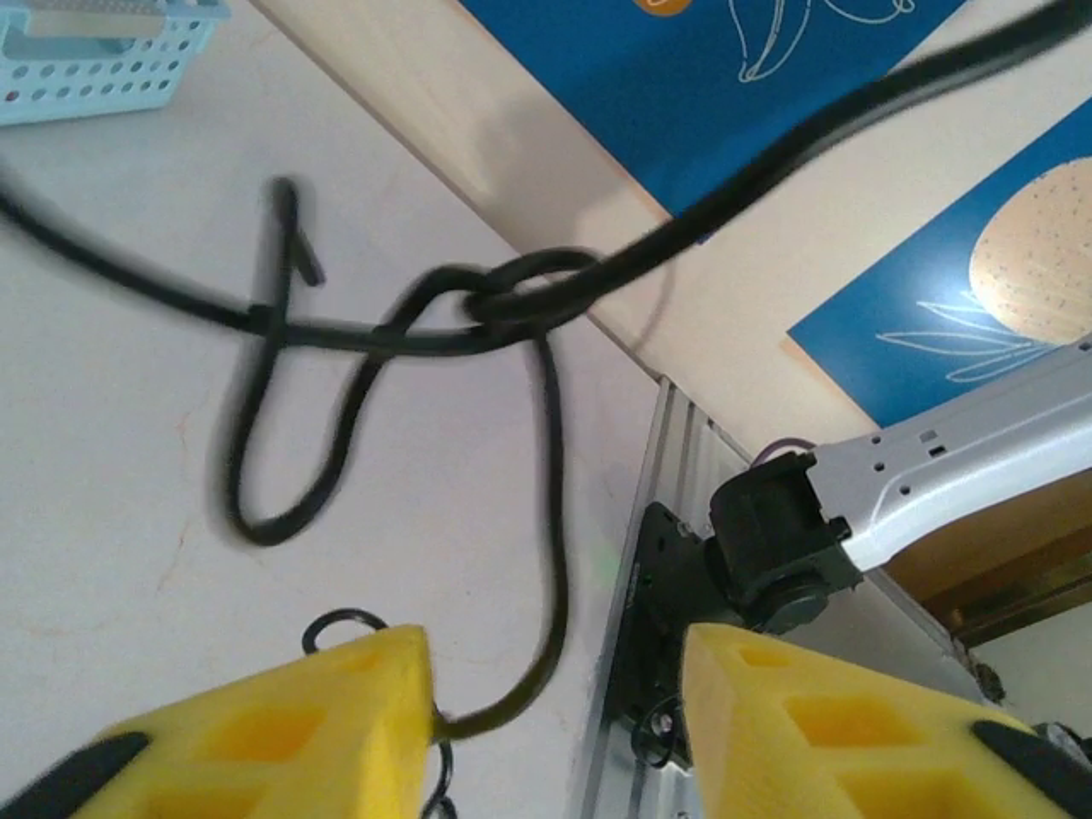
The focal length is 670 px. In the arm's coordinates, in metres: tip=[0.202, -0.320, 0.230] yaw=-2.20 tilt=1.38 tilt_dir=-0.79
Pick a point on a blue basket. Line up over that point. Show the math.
Blue basket: pixel (77, 58)
Spot straight below the gripper: below the picture
Offset right in the picture ≈ -0.197 m
Offset up in the picture ≈ 0.328 m
Picture right, in the arm's axes = (cos(yaw), sin(yaw)) = (cos(-2.20), sin(-2.20)) = (-0.589, -0.808)
Picture up, in the arm's axes = (-sin(yaw), cos(yaw)) = (0.808, -0.589)
Move = offset right * picture right + offset up * picture up = -0.197 * (-0.589, -0.808) + 0.328 * (0.808, -0.589) = (0.381, -0.034) m
Target = tip + move = (0.202, -0.320) + (0.381, -0.034) = (0.583, -0.354) m
Length of the move = sqrt(0.381^2 + (-0.034)^2) = 0.383 m
Lined up already (within 0.02 m)? 0.383 >= 0.02, so no
